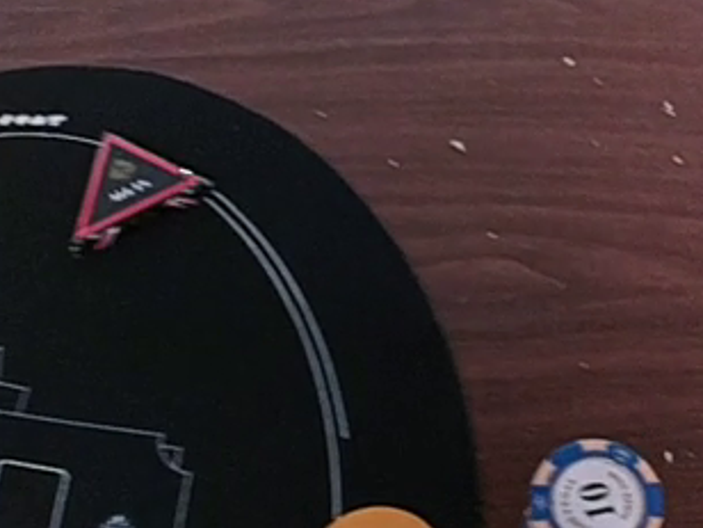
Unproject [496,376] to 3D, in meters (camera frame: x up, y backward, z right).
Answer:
(-0.043, -0.292, 0.055)

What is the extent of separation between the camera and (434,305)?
0.311 m

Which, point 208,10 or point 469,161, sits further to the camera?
point 208,10

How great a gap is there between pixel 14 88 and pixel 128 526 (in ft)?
0.861

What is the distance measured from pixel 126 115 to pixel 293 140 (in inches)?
3.63

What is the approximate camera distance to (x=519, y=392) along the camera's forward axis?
0.287m

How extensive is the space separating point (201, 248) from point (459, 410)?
0.132m

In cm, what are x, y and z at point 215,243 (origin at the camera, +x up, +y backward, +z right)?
(0.9, -33.5, -5.9)

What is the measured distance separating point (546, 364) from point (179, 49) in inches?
10.39

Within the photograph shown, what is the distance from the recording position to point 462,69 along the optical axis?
0.388m

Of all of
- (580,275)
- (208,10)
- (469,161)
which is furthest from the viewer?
(208,10)

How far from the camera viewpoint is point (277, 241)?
33.2 centimetres

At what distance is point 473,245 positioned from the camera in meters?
0.326

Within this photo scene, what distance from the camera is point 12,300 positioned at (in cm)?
32.7

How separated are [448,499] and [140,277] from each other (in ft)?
0.525

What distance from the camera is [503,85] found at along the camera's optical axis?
0.380 metres

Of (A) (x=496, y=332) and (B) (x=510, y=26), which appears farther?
(B) (x=510, y=26)

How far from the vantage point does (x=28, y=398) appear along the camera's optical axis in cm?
30.0

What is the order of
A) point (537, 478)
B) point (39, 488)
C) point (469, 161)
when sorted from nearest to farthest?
point (537, 478) → point (39, 488) → point (469, 161)

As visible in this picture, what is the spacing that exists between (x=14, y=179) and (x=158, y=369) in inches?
5.56

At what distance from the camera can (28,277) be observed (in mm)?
333

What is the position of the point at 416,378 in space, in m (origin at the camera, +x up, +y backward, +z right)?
(-0.043, -0.291, 0.024)

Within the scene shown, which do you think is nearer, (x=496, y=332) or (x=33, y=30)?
(x=496, y=332)
